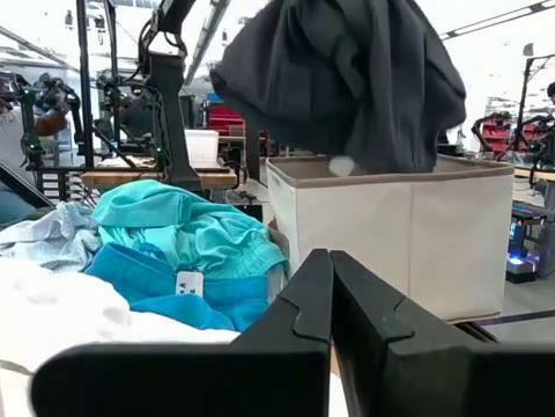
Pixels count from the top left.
- Is it a move to the right to line the TCP up with the black garment at (337, 75)? Answer yes or no.
- Yes.
- how do i move the hand so it points straight at the white handwritten tag, left/right and up/down
- 5.1 in to the left; 7.3 in down.
- How far forward is the white handwritten tag, measured from the fingertips along where the gripper points?
- 11.6 in.
- How far ahead, along the approach direction, is the black garment at (337, 75) from the gripper fingers?
- 16.3 in.
